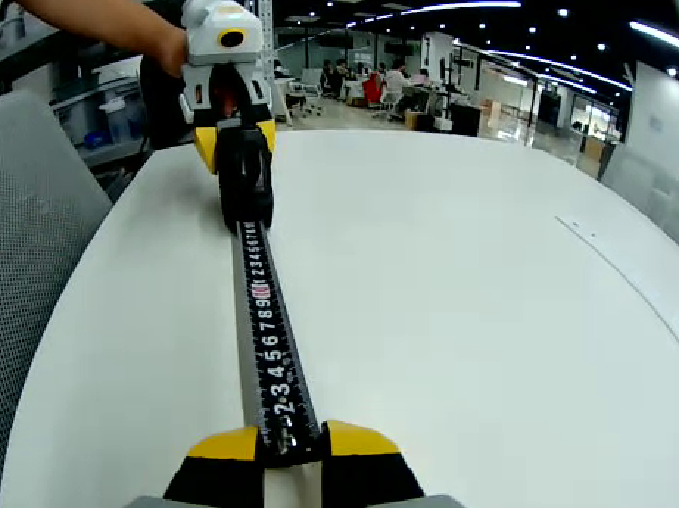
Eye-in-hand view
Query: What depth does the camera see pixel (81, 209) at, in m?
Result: 0.260 m
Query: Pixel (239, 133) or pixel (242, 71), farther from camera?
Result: Pixel (242, 71)
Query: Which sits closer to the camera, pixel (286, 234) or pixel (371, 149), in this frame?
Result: Pixel (286, 234)
